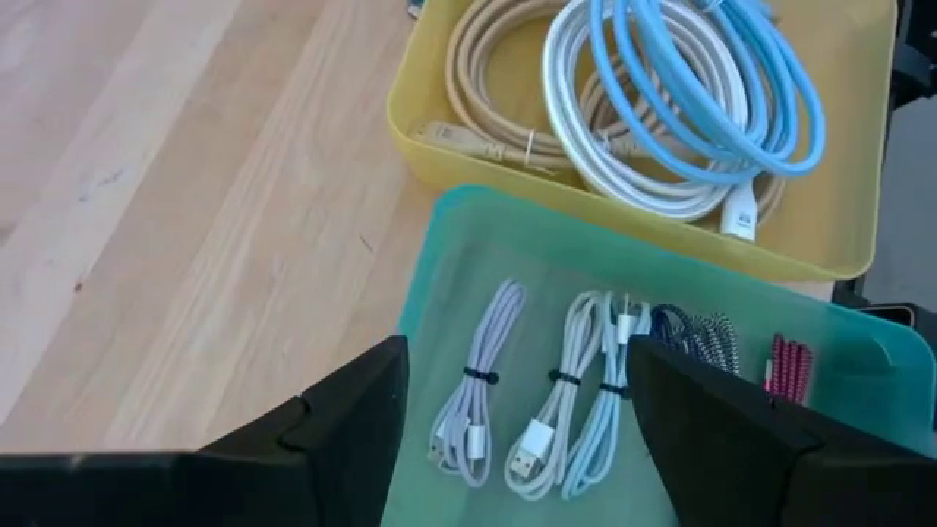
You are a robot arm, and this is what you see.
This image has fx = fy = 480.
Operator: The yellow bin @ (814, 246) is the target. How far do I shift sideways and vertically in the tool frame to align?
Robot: Right 192 millimeters, down 27 millimeters.
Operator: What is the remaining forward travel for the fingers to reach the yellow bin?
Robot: 170 millimeters.
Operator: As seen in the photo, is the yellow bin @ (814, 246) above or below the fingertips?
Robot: Above.
